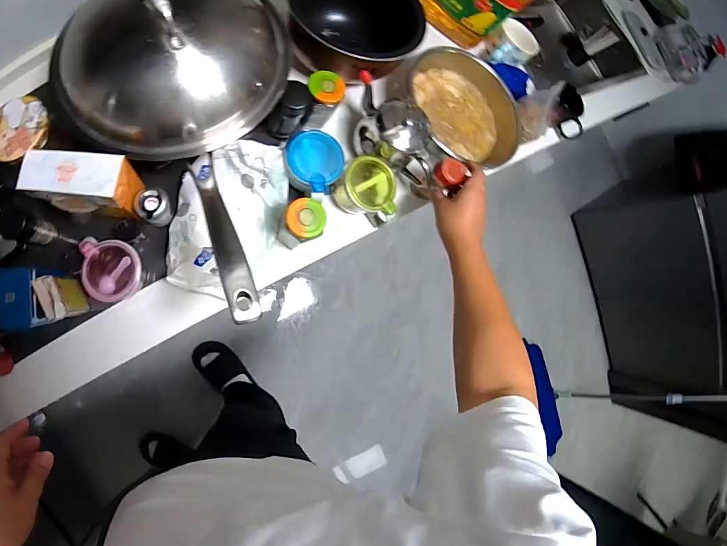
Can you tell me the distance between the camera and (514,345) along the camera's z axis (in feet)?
1.516

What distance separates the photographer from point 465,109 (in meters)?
0.759

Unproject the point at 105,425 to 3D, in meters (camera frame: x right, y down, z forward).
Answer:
(-0.921, 0.550, 1.254)

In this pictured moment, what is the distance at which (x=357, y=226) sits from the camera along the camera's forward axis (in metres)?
0.726

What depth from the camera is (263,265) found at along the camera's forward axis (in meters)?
0.643

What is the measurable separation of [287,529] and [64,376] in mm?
507

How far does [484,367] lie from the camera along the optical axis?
0.453 m

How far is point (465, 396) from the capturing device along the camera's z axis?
0.457m

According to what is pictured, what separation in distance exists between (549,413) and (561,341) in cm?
33.3

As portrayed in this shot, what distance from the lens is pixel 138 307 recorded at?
0.581 meters

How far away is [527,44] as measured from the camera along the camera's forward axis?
30.72 inches

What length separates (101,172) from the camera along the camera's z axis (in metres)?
0.418

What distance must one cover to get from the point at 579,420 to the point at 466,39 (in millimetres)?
1722

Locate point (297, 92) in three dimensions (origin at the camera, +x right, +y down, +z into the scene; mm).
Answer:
(-77, -256, 558)

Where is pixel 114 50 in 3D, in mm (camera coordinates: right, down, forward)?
(-267, -283, 393)

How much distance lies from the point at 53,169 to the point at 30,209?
0.194 metres

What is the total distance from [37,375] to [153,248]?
29.8 centimetres
